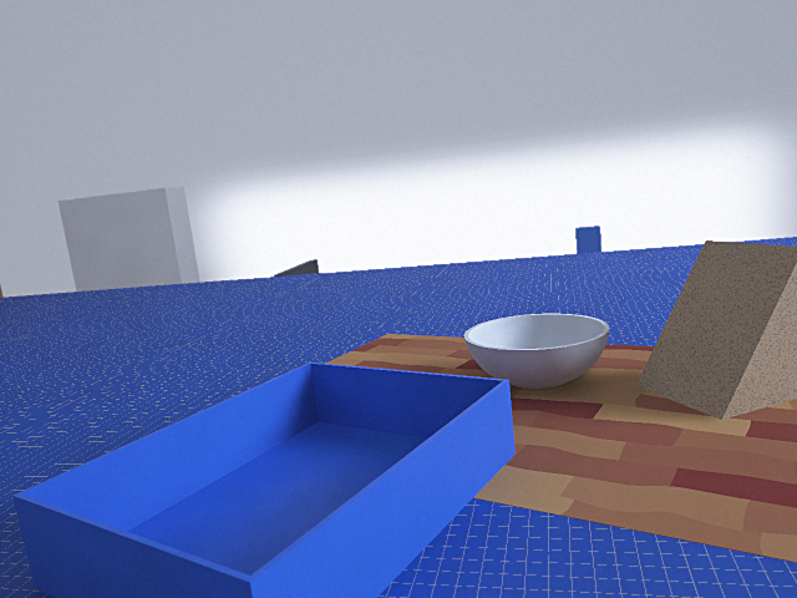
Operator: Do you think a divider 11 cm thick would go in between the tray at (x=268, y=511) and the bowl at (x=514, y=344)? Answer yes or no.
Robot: no
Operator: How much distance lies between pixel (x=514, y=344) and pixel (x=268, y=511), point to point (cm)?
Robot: 25
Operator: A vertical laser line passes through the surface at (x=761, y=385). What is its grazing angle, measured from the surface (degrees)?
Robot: 0
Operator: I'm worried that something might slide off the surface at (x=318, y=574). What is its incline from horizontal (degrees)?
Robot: 90
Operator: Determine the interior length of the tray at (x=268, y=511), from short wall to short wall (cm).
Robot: 18
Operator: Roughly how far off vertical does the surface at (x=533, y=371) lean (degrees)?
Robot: 31
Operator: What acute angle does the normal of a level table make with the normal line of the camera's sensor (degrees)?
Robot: 79
